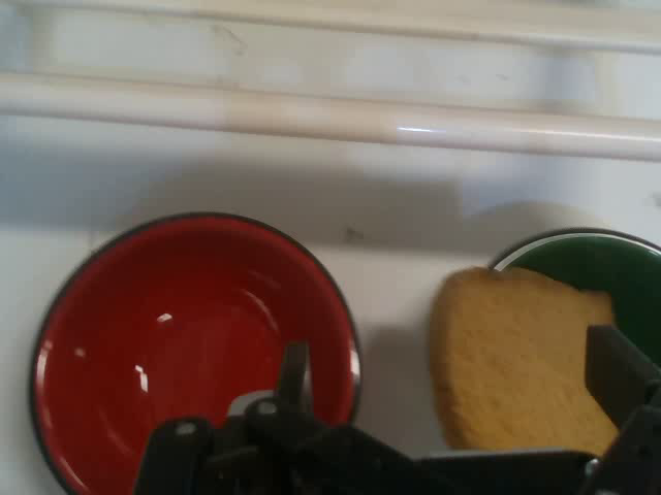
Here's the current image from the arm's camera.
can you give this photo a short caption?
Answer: robot gripper over two colourful bowls
Please determine whether the toast @ column 516, row 360 is closer to the camera than the red bowl @ column 187, row 340. Write 1 for yes and 0 for no.
Answer: 1
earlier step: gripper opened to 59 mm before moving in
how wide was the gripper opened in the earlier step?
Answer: 59 mm
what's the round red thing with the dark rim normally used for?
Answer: holding food
How far back from the point at column 296, row 123 is the point at column 120, row 68 along the optical axis (mm)? Answer in a sentence.
Answer: With the point at column 296, row 123 set to zero depth, the point at column 120, row 68 sits at 137 mm.
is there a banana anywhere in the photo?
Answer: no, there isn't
